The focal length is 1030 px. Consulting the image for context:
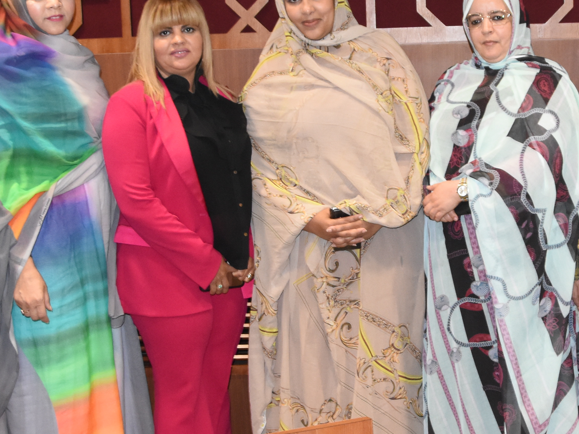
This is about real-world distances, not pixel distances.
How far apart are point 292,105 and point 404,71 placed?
0.36 m

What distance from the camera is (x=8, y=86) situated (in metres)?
2.79

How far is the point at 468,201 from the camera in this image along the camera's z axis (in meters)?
2.87

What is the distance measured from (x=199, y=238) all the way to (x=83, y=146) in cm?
41

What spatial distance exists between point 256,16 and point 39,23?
1.03 m

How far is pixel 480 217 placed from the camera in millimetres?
2856

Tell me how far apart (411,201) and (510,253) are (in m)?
0.32

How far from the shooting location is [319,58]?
298cm

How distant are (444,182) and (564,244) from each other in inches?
15.4

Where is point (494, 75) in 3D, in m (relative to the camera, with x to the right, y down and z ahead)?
(0.60, -0.41, 2.95)

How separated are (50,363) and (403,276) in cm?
98

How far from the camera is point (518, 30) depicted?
2.91 m

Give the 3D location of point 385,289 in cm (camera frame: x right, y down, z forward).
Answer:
(28, 21, 294)

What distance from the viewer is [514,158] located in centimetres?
286

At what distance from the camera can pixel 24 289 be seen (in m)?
2.77

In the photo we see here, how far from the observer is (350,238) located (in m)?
2.83

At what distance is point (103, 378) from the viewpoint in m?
2.88

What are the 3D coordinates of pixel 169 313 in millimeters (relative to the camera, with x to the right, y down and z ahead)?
(-309, 253, 2787)
